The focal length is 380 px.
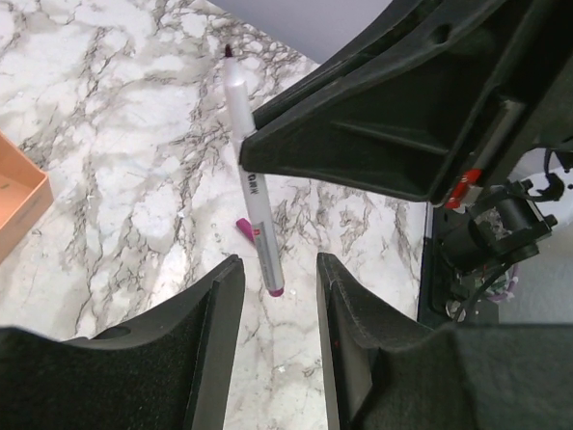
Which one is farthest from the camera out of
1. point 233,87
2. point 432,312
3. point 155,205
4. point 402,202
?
point 402,202

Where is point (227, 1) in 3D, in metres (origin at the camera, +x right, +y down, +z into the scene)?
(-0.100, -0.361, 0.638)

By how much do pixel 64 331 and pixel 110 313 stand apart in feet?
0.122

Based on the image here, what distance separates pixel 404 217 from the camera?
542 mm

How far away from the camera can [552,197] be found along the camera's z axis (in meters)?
0.396

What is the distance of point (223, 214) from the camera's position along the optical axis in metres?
0.434

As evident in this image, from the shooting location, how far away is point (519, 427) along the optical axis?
0.028 m

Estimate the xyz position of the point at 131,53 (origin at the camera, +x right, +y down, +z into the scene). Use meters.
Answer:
(-0.203, -0.212, 0.499)

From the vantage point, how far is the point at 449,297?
1.606 feet

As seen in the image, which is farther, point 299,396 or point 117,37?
point 117,37

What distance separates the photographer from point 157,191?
1.371ft

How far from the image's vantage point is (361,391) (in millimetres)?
63

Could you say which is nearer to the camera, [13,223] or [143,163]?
[13,223]

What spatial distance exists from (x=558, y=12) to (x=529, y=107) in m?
0.030

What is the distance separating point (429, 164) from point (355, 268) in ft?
1.070

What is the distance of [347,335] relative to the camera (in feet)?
0.251

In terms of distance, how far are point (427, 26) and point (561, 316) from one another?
61.5 cm
